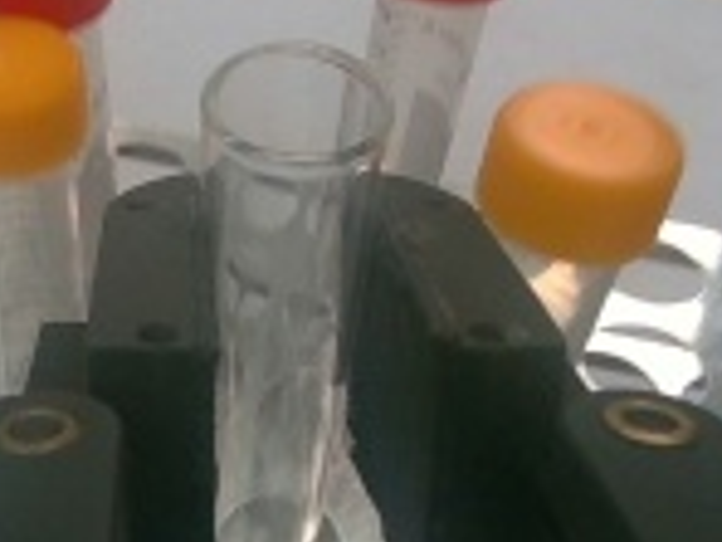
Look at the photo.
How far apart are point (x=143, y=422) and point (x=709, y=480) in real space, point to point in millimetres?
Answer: About 38 millimeters.
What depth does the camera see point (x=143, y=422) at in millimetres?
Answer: About 76 millimeters.
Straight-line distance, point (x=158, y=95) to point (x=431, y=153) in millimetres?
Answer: About 191 millimeters.
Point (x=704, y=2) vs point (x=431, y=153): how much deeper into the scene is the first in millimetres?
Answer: About 234 millimeters.
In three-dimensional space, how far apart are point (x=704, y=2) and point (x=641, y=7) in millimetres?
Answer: About 25 millimeters.
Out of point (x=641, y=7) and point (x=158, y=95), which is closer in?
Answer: Point (x=158, y=95).
